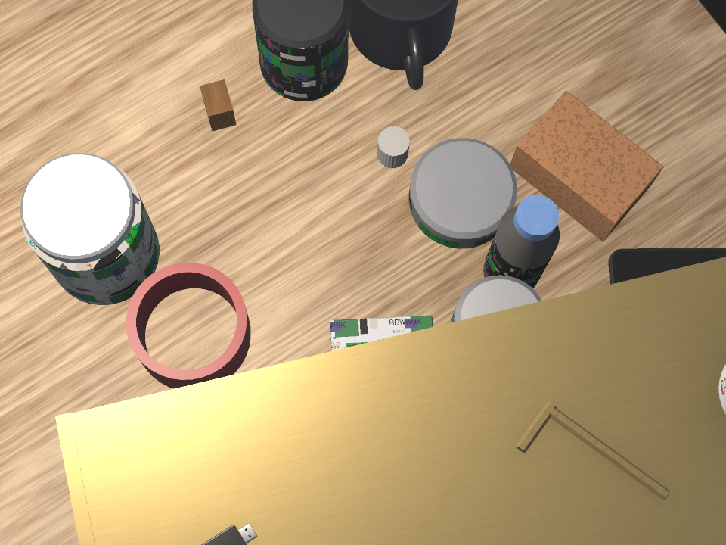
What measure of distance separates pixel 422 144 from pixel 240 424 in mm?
450

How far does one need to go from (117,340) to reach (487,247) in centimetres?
30.5

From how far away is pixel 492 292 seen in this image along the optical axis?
924 millimetres

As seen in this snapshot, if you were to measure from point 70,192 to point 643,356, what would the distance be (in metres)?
0.438

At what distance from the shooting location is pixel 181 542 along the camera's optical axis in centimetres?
67.3

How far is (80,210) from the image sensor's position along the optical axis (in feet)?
3.053

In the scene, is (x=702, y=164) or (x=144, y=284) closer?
(x=144, y=284)

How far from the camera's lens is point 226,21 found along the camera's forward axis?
1110mm

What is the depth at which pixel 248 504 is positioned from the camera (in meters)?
0.678

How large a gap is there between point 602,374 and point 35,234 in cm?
43.1

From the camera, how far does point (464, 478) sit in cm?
68.4

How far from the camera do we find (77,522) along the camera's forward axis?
674 mm

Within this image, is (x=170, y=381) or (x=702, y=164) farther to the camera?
(x=702, y=164)

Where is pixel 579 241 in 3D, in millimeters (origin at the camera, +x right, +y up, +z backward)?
(176, 25, -1063)

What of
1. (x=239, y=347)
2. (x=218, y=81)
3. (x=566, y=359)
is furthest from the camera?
(x=218, y=81)

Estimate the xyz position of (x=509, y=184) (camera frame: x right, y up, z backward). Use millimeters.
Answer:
(116, 70, -1038)

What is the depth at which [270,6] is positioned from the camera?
994mm
